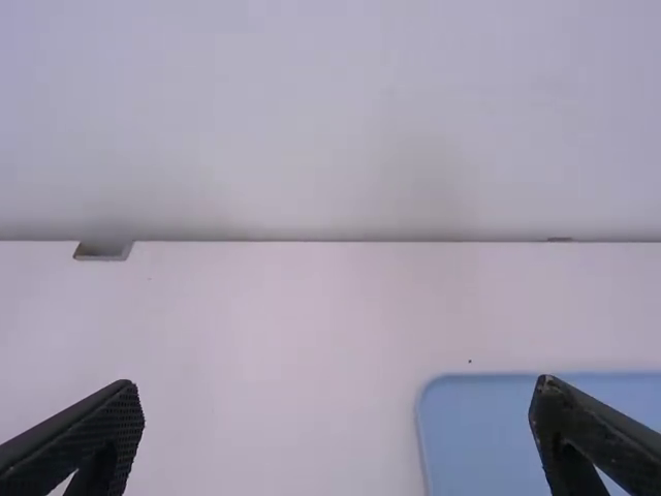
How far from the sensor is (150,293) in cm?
44.5

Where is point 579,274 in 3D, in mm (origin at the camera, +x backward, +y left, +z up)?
(-484, -299, -26)

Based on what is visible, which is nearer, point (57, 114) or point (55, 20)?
point (55, 20)

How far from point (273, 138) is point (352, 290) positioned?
0.611ft

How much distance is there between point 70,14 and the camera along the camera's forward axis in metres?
0.338

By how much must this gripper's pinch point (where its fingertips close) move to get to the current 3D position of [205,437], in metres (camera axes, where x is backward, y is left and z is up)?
(-0.252, 0.110, -0.125)

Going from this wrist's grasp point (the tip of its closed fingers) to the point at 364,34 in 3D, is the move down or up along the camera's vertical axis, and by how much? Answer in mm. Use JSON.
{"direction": "up", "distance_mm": 226}

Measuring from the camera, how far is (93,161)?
44.1 cm

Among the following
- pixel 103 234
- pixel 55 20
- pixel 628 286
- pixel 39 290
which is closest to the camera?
pixel 55 20

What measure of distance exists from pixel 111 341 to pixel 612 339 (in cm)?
52.0

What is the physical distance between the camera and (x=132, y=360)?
39.2 centimetres

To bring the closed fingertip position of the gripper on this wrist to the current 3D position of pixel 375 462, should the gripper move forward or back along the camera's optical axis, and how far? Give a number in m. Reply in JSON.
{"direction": "forward", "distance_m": 0.244}

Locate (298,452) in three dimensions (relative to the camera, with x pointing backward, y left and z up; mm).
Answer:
(-342, 28, -169)

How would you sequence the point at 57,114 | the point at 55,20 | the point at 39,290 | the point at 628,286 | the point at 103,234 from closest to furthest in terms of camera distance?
the point at 55,20
the point at 57,114
the point at 39,290
the point at 628,286
the point at 103,234

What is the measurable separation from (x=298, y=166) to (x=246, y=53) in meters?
0.129

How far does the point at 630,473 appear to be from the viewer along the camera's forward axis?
2.52 inches

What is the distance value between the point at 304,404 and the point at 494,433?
17.0 centimetres

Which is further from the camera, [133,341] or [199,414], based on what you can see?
[133,341]

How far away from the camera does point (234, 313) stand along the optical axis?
1.419 feet

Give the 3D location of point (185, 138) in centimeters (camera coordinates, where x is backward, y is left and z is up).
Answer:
(-42.4, 15.4, 11.9)

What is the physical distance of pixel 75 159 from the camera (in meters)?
0.439

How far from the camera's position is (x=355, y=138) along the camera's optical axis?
42.7 cm

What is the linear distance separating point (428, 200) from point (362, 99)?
6.07 inches

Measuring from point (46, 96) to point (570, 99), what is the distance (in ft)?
1.687

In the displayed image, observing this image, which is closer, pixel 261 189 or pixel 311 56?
pixel 311 56

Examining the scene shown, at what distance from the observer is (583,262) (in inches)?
19.58

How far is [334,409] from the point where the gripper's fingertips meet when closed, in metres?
0.293
